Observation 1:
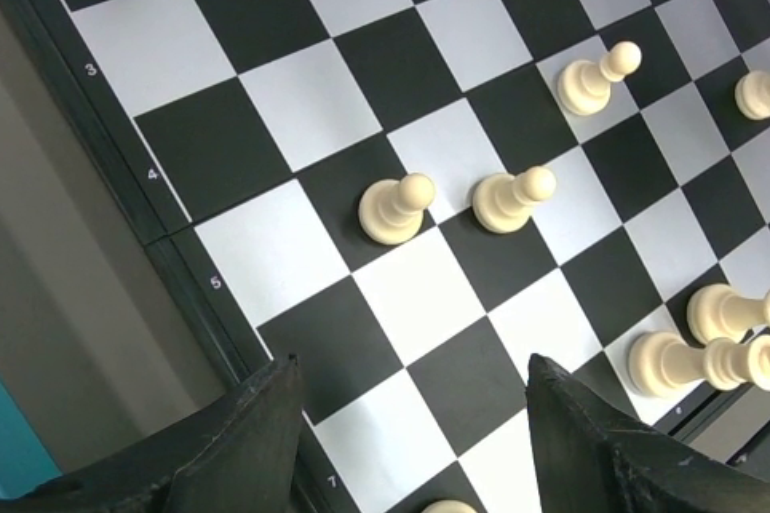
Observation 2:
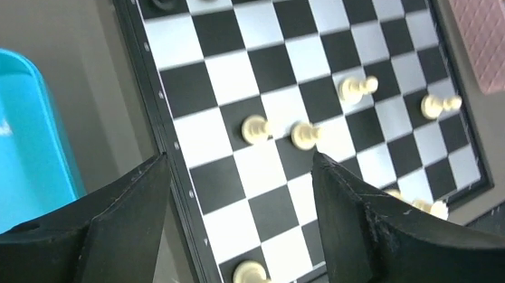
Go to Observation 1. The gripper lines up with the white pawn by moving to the right.
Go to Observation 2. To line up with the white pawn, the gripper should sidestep right.
